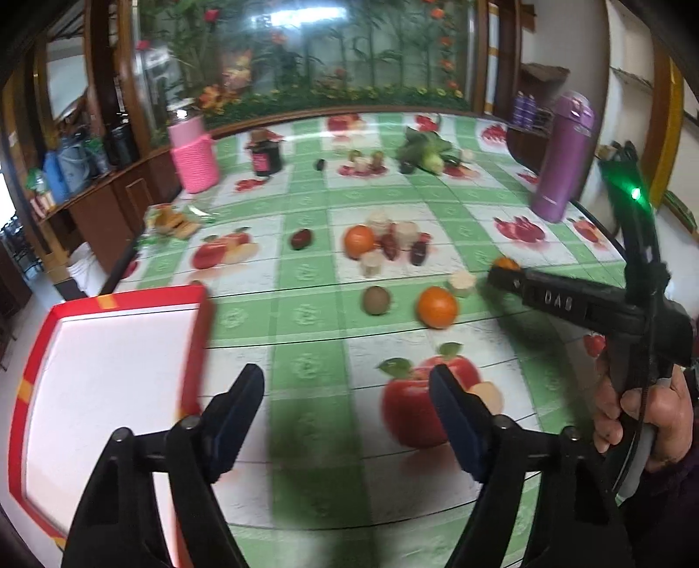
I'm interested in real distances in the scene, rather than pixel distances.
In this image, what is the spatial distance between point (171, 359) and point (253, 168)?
42.9 centimetres

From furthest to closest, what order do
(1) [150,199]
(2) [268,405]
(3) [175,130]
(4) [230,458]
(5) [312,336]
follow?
(1) [150,199]
(3) [175,130]
(5) [312,336]
(2) [268,405]
(4) [230,458]

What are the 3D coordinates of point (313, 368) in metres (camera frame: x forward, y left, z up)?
(0.189, 0.024, -0.052)

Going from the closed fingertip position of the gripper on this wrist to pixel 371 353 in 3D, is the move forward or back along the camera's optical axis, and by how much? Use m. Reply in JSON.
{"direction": "forward", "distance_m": 0.065}

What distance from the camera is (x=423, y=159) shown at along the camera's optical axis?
1.367 feet

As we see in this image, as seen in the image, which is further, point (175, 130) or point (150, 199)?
point (150, 199)

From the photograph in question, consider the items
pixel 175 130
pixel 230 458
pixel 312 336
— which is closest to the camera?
pixel 230 458

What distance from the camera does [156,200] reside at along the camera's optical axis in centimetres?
113.3

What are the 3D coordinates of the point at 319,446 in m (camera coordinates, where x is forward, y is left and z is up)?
(0.151, 0.018, -0.095)

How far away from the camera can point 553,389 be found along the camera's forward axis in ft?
0.524

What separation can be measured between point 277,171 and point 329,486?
0.482m

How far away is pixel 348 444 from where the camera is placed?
152 mm

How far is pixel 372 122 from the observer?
518mm

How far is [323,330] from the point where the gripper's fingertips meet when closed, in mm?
86

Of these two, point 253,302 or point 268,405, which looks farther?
point 253,302

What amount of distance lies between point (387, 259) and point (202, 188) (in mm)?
384

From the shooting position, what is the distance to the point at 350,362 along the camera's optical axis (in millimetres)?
191

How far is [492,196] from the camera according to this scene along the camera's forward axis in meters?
0.374

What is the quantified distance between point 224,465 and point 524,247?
360 millimetres

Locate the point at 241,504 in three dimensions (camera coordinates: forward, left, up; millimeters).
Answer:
(122, 66, -132)

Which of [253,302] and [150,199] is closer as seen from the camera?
[253,302]

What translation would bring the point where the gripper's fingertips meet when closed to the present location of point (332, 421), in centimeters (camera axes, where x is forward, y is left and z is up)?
(3.1, 0.9, -4.7)

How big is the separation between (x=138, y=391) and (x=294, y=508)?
6.12 inches

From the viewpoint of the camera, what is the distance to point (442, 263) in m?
0.264

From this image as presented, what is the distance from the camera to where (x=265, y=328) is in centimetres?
21.7

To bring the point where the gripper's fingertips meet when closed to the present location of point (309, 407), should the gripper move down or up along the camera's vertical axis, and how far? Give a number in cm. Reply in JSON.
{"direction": "down", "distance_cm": 4.0}

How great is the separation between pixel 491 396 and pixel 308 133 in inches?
23.47
